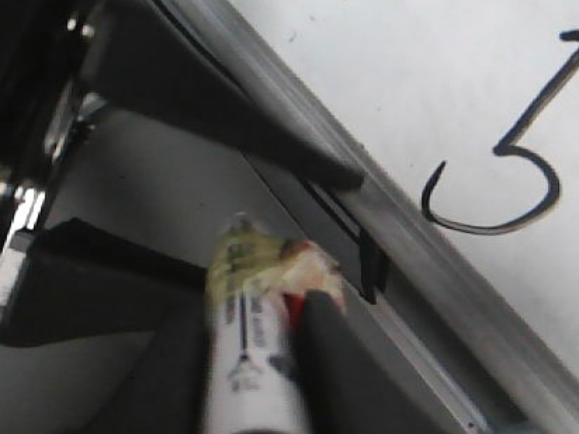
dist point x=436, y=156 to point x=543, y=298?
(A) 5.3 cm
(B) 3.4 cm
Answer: (A) 5.3 cm
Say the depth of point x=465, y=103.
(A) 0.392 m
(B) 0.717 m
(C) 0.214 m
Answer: (C) 0.214 m
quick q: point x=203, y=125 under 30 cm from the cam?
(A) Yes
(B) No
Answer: (A) Yes
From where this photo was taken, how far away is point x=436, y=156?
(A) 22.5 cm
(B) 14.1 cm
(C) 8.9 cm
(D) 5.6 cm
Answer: (A) 22.5 cm
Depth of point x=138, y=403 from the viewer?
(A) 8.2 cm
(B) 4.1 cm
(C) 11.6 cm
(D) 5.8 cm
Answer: (A) 8.2 cm
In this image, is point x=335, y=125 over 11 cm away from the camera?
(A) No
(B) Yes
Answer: (B) Yes
